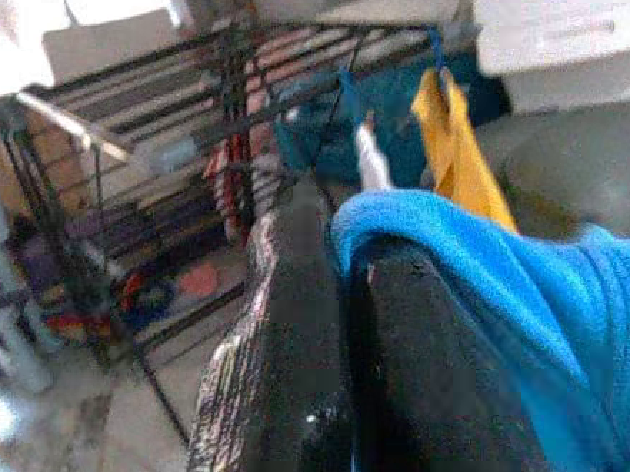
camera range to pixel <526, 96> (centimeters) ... 113.9
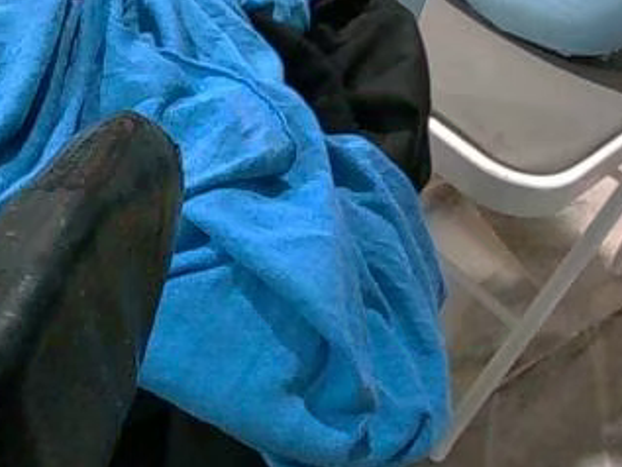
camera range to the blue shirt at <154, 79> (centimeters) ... 28.4
